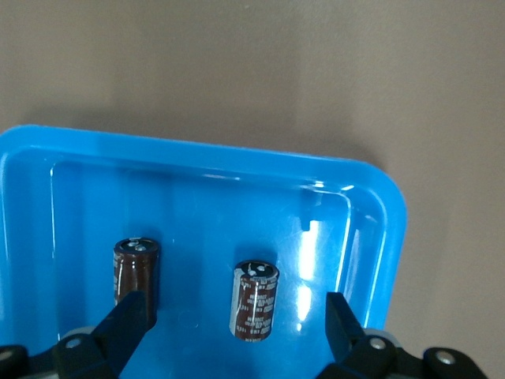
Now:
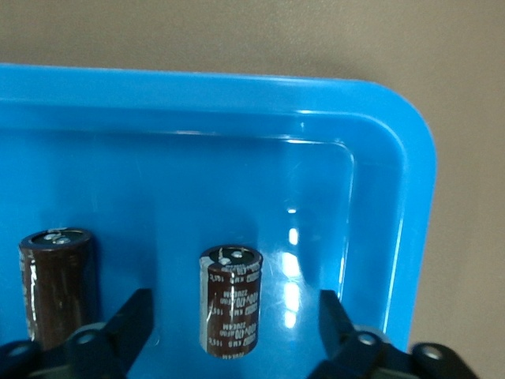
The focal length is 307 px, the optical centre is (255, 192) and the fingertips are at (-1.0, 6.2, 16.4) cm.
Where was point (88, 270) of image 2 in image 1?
[155, 270]
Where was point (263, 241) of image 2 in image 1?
[281, 259]
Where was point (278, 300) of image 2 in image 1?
[288, 303]
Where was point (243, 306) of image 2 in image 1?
[263, 305]
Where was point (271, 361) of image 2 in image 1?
[279, 347]
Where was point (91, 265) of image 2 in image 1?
[157, 267]
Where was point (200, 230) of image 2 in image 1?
[235, 248]
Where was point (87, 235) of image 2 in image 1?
[155, 245]
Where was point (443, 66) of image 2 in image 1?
[425, 142]
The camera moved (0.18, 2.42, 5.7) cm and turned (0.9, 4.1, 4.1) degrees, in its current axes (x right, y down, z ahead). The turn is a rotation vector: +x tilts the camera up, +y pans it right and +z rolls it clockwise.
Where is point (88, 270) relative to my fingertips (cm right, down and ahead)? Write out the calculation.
In image 1: (155, 270)
Lens distortion: small
Without the rotation = (155, 270) rotated by (-0.9, -4.1, -4.1) degrees = (136, 285)
Disparity in x = 136 − 88 = 48 px
Pixels from centre = 136 − 255 = -119 px
Depth = (focal length × move right − pixels from centre × move ahead) ÷ disparity = (307 × 0.18 − (-119) × 5.7) ÷ 48 = (55.26 − (-678.3)) ÷ 48 = 733.56 ÷ 48 = 15.3 cm
Right of the camera = (x − centre x) × depth ÷ focal length = (88 − 255) × 15.3 ÷ 307 = -8.3 cm
Down from the camera = (y − centre y) × depth ÷ focal length = (270 − 192) × 15.3 ÷ 307 = 3.9 cm
Offset = (right, down, depth) − fingertips = (-8.3, 3.9, 15.3) − (-1.0, 6.2, 16.4) = (-7.3, -2.3, -1.1) cm
Would closing now pinch that exact spot? no
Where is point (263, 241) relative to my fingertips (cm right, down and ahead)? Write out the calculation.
In image 1: (281, 259)
Lens distortion: small
Without the rotation = (281, 259) rotated by (-0.9, -4.1, -4.1) degrees = (264, 263)
Disparity in y = 263 − 241 = 22 px
Pixels from centre = 263 − 192 = 71 px
Depth = (focal length × move down − pixels from centre × move ahead) ÷ disparity = (307 × 2.42 − 71 × 5.7) ÷ 22 = (742.94 − 404.7) ÷ 22 = 338.24 ÷ 22 = 15.4 cm
Right of the camera = (x − centre x) × depth ÷ focal length = (263 − 255) × 15.4 ÷ 307 = 0.4 cm
Down from the camera = (y − centre y) × depth ÷ focal length = (241 − 192) × 15.4 ÷ 307 = 2.5 cm
Offset = (right, down, depth) − fingertips = (0.4, 2.5, 15.4) − (-1.0, 6.2, 16.4) = (1.4, -3.7, -1.0) cm
Would closing now pinch that exact spot? no
